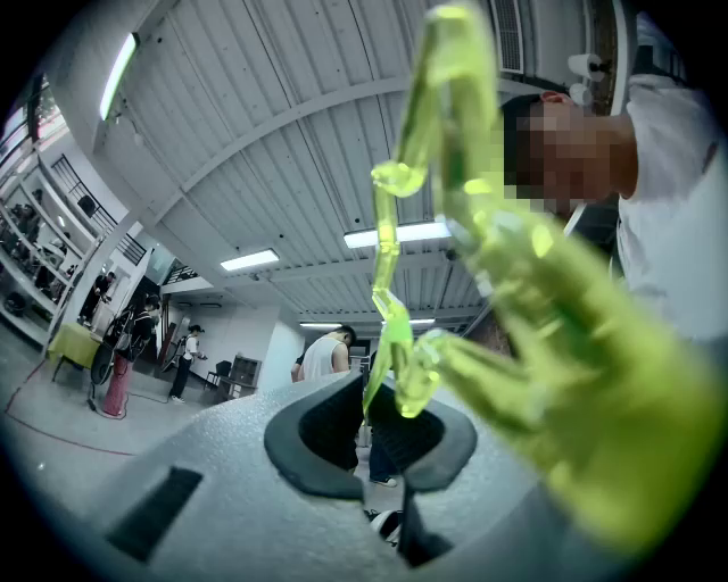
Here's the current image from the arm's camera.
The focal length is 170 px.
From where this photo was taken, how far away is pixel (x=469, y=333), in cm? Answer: 432.8
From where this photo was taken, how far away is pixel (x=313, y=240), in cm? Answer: 231.2
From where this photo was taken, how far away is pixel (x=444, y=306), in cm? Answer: 384.2
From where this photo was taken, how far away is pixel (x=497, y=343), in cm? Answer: 269.8
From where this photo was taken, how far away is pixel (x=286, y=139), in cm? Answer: 120.0
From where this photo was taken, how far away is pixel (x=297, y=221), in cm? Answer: 203.3
